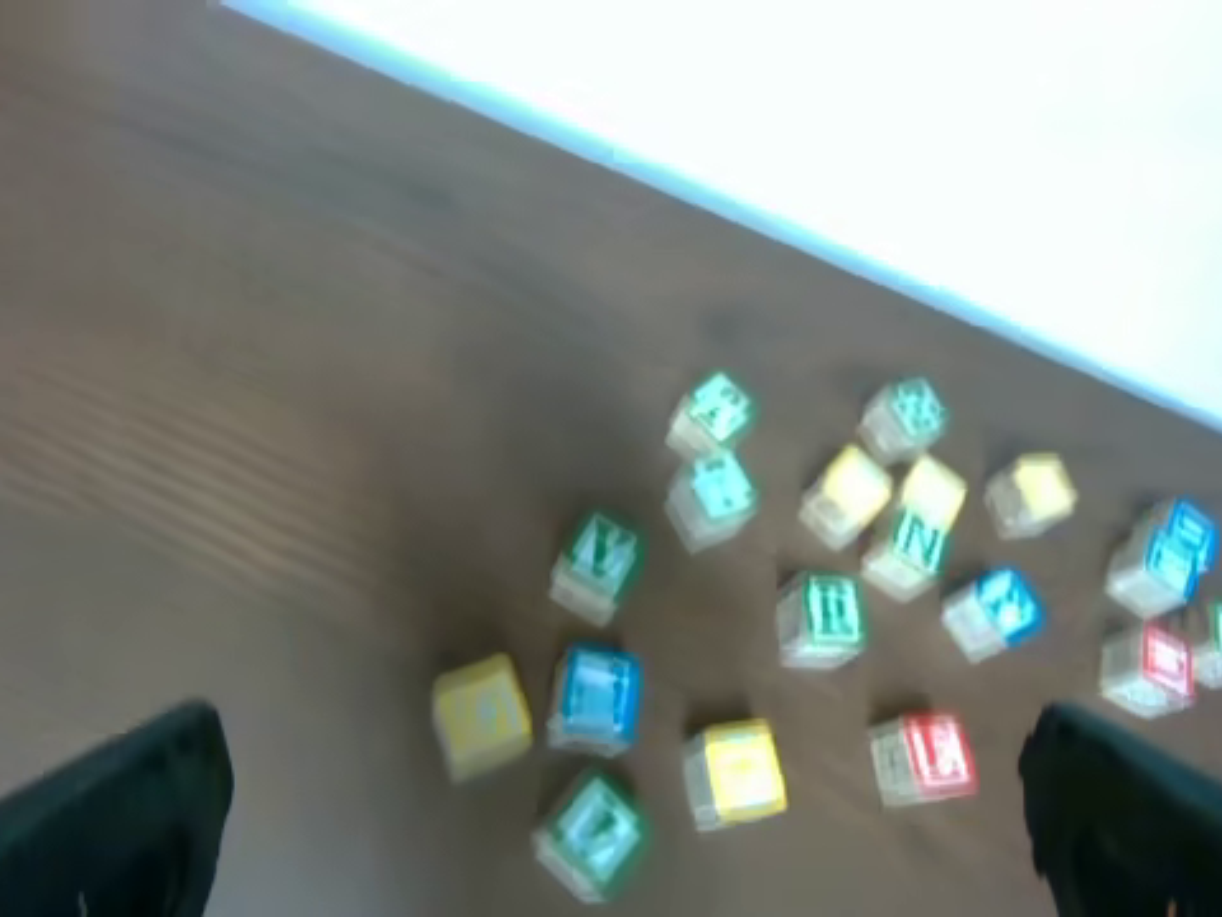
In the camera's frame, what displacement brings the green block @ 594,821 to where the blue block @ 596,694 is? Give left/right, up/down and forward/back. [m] right 0.000 meters, up 0.041 meters and forward 0.023 meters
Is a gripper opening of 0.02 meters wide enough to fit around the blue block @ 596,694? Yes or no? no
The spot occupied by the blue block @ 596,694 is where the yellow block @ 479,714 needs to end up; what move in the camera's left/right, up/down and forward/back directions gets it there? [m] right 0.045 meters, up 0.004 meters and forward 0.014 meters
